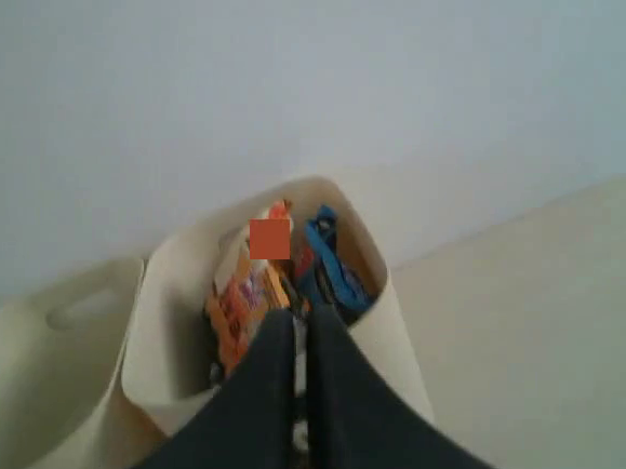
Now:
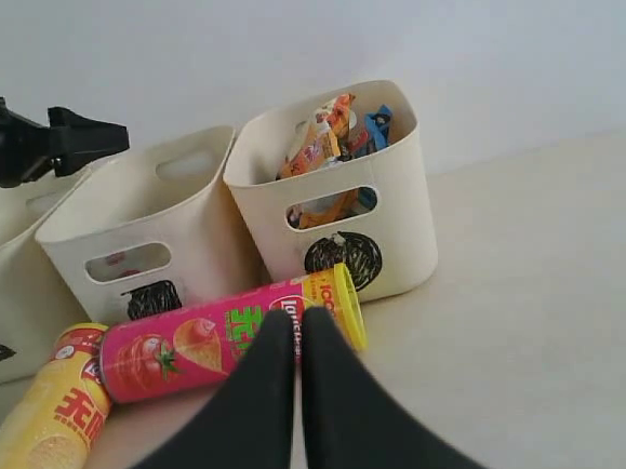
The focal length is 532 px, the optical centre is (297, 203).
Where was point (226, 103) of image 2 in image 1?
[127, 225]
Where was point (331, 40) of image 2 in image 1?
[249, 135]
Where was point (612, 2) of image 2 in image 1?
[572, 53]
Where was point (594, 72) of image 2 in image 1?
[559, 132]
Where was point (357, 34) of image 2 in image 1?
[280, 123]
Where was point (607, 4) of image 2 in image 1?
[566, 56]
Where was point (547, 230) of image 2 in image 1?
[557, 356]
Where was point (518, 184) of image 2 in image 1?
[499, 279]
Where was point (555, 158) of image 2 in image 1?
[531, 236]
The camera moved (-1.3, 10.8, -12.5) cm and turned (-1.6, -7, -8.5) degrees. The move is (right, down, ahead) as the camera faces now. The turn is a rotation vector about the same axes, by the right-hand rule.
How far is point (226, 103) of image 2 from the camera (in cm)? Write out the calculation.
Match in image 1: (127, 225)
Lens distortion: small
Corrected for the turn = (127, 225) rotated by (1.6, 7, 8.5) degrees = (196, 190)
Parallax in y = 190 - 103 = 87 px
Pixels from centre = 190 - 203 = -13 px
Depth = (focal length * move down - pixels from centre * move ahead) / parallax = (532 * 10.8 - (-13) * (-12.5)) / 87 = (5745.6 - 162.5) / 87 = 5583.1 / 87 = 64.2 cm
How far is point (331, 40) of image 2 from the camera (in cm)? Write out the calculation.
Match in image 1: (249, 135)
Lens distortion: small
Corrected for the turn = (249, 135) rotated by (1.6, 7, 8.5) degrees = (326, 119)
Parallax in y = 119 - 40 = 79 px
Pixels from centre = 119 - 203 = -84 px
Depth = (focal length * move down - pixels from centre * move ahead) / parallax = (532 * 10.8 - (-84) * (-12.5)) / 79 = (5745.6 - 1050) / 79 = 4695.6 / 79 = 59.4 cm
